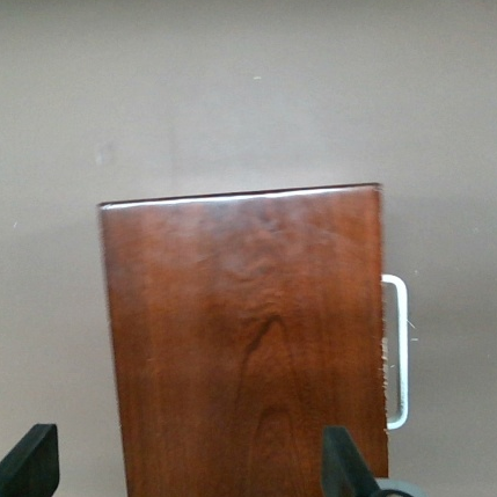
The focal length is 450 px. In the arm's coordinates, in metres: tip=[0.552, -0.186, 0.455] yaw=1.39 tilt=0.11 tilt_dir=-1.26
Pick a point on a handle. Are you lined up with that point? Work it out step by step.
Handle: pixel (402, 291)
Where the gripper would land: (235, 295)
Error right in the image: about 0.179 m
Error up in the image: about -0.015 m
Image right, in the arm's axes = (cos(yaw), sin(yaw)) = (cos(1.39), sin(1.39)) = (0.180, 0.984)
Image up, in the arm's axes = (-sin(yaw), cos(yaw)) = (-0.984, 0.180)
Move = error right * image right + error up * image up = 0.179 * (0.180, 0.984) + (-0.015) * (-0.984, 0.180) = (0.047, 0.173) m
New position = tip + move = (0.552, -0.186) + (0.047, 0.173) = (0.599, -0.013) m
Distance to move = sqrt(0.047^2 + 0.173^2) = 0.179 m
Lined up (within 0.02 m)? 0.179 >= 0.02, so no
